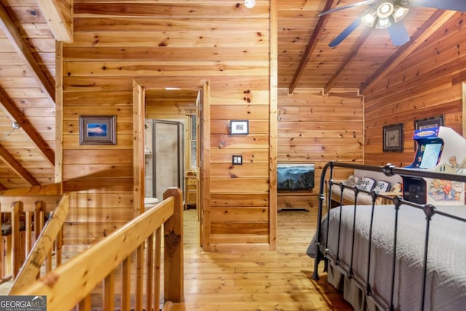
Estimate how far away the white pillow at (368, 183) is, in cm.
426.2
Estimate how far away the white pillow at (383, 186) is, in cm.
394.3
